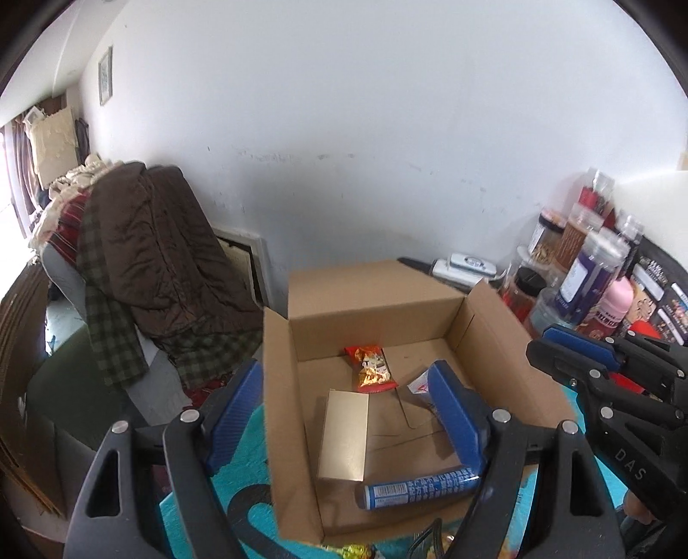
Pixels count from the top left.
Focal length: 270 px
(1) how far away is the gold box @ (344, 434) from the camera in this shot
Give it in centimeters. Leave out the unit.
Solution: 23.4
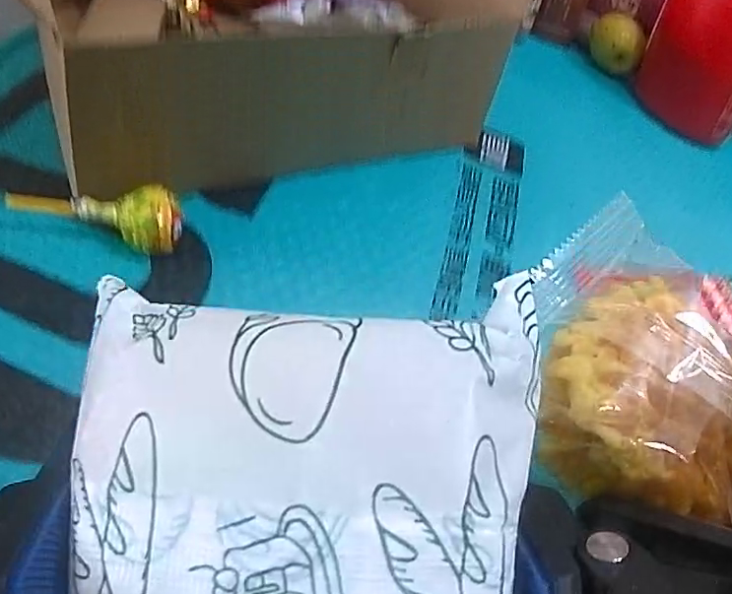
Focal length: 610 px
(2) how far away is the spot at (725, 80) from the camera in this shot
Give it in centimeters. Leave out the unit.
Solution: 40.2
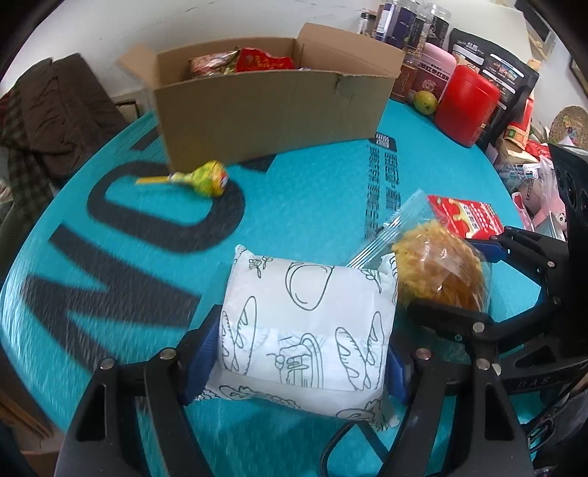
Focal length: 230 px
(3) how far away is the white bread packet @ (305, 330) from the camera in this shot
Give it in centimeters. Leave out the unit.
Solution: 7.7
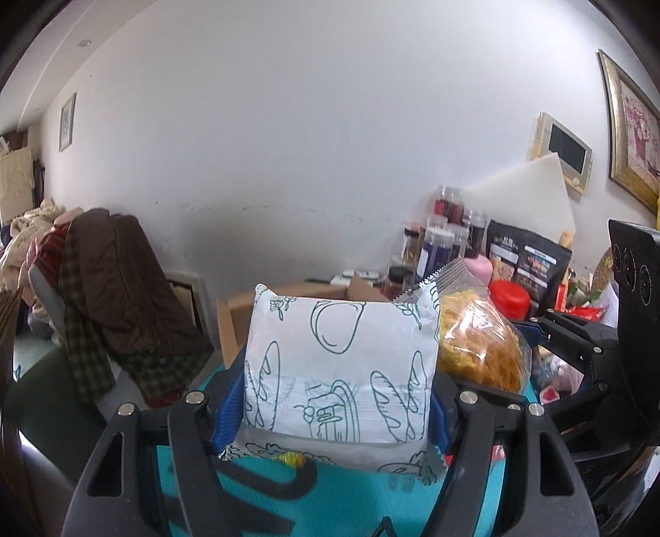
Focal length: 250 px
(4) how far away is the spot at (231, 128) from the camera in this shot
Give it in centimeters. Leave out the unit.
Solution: 61.4
